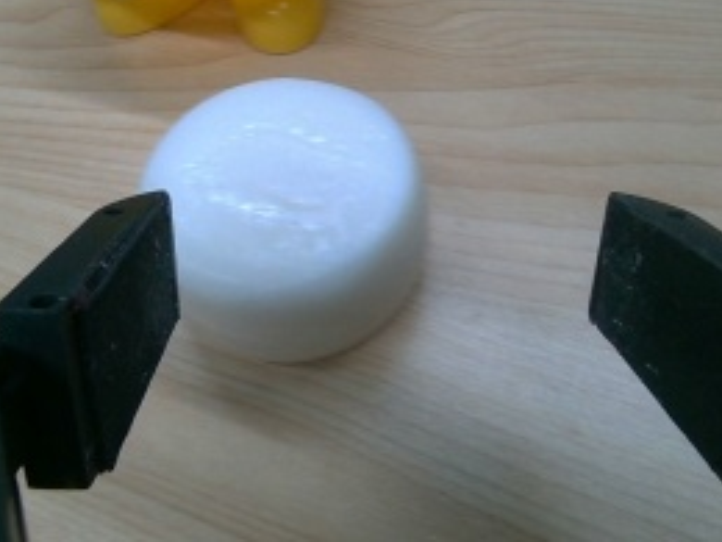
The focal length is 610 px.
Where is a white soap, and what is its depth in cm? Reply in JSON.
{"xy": [284, 165], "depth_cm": 13.1}
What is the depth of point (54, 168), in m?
0.19
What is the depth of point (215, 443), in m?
0.14
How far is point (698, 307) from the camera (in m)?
0.08
